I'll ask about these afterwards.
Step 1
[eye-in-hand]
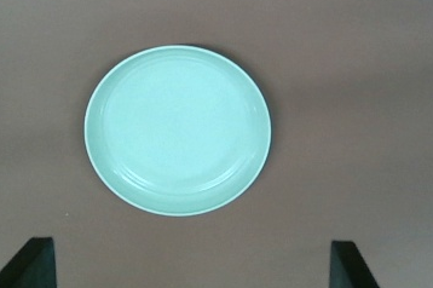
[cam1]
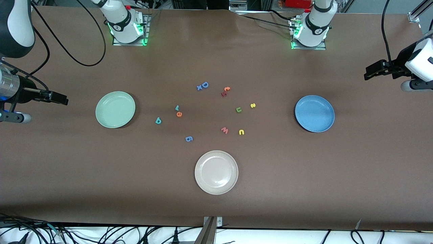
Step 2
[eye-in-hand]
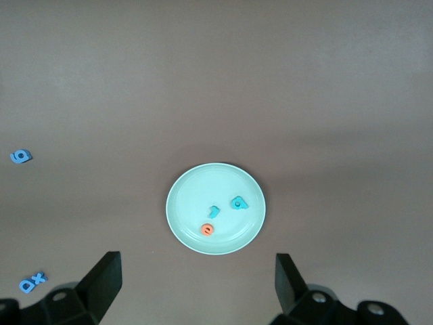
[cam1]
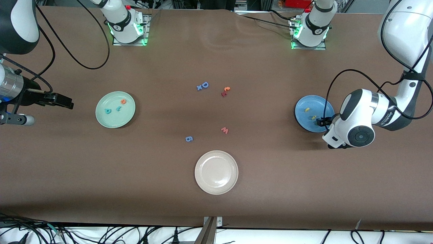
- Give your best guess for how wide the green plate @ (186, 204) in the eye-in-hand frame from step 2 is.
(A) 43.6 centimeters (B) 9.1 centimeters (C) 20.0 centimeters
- C
